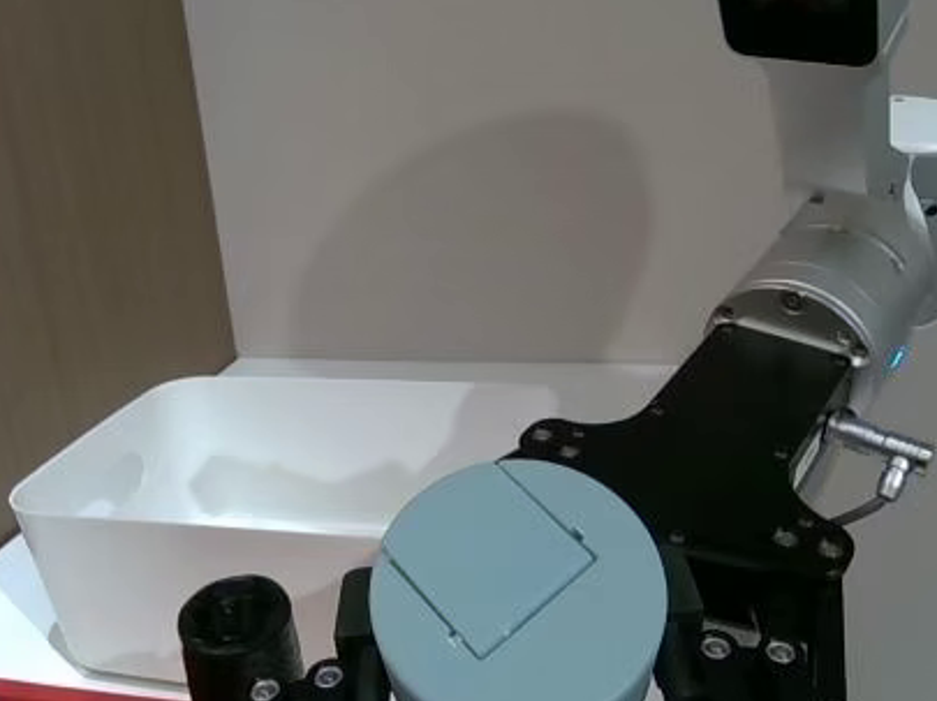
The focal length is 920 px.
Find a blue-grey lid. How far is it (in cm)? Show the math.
Location: (517, 579)
Opposite edges: (373, 621), (662, 621)
Size in pixels = 662 - 373 = 289 px
Real size ≈ 4.9 cm
Depth = focal length · real size / size in pixels = 920 · 4.9 / 289 = 15.6 cm
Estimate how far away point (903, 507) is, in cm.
96.6
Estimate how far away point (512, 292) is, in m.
0.949
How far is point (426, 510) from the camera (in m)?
0.165
